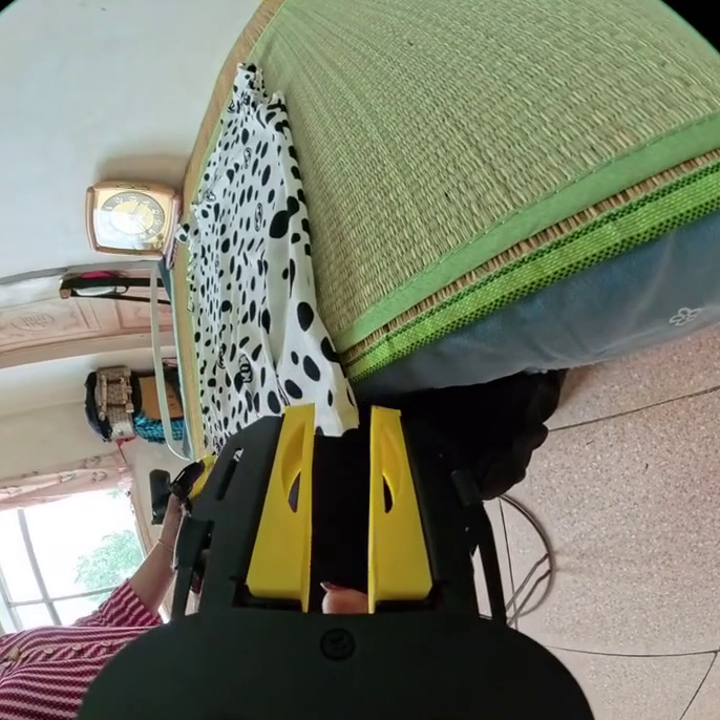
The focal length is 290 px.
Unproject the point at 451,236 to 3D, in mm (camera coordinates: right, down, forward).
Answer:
(34, -47, 105)

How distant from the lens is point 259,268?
25.7 centimetres

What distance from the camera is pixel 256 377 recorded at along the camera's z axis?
0.249 metres

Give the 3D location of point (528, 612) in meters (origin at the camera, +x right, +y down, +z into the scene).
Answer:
(0.371, 0.489, 0.397)

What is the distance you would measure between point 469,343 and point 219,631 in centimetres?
12.2

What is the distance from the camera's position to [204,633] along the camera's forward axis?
0.108 ft

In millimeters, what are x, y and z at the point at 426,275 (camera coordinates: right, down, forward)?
(26, -34, 114)

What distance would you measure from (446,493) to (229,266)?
37.1cm

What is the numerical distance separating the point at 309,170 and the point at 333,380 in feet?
0.509

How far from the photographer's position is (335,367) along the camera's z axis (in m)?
0.144

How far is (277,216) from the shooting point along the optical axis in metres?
0.210

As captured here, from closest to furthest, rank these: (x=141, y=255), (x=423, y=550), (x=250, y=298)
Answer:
(x=423, y=550)
(x=250, y=298)
(x=141, y=255)

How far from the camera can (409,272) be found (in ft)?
0.395

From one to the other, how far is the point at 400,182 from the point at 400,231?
2.6cm

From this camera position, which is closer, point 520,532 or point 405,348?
point 405,348

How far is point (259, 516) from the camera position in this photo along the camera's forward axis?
65 millimetres

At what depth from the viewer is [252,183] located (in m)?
0.281

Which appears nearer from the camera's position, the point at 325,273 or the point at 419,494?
the point at 419,494

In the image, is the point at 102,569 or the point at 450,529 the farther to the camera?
the point at 102,569

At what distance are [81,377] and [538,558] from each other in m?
2.373

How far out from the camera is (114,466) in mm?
1577

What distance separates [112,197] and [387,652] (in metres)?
1.018

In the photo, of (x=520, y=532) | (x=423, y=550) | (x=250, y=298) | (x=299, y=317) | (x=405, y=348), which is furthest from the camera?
(x=520, y=532)
